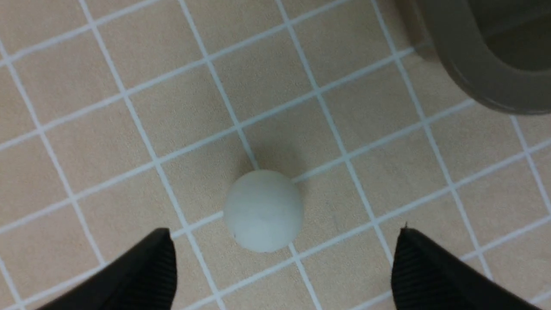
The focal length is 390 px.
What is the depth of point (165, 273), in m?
0.108
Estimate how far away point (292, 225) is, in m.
0.181
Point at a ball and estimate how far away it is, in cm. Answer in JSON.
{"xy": [263, 208], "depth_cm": 17.6}
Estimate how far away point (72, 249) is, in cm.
20.7
